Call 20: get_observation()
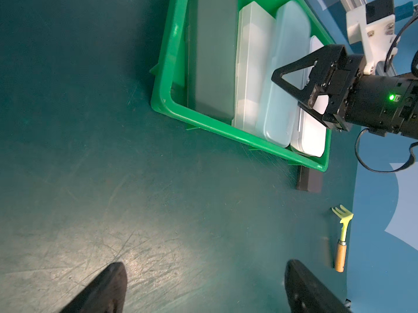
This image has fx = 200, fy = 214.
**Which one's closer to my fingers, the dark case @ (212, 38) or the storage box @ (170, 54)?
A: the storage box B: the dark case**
A: the storage box

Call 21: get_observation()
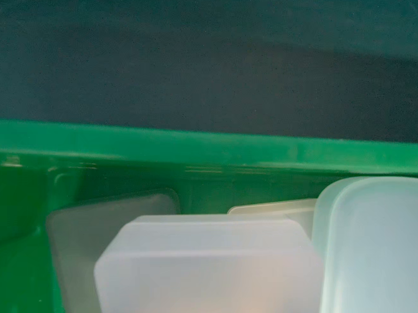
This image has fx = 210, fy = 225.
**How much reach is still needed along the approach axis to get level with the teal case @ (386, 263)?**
0.021 m

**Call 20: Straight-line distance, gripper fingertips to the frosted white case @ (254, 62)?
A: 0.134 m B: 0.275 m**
B: 0.275 m

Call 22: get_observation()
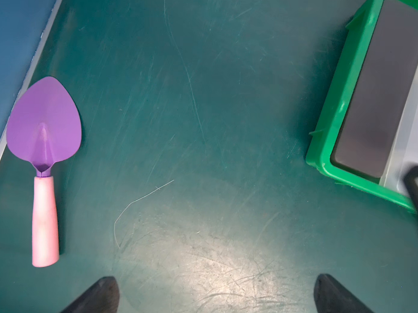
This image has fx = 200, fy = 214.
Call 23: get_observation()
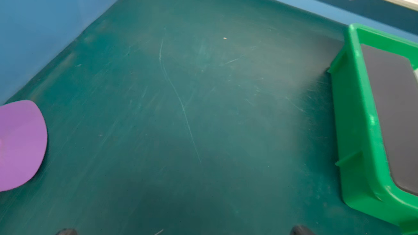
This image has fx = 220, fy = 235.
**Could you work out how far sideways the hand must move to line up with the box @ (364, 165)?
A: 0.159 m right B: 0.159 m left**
A: 0.159 m right

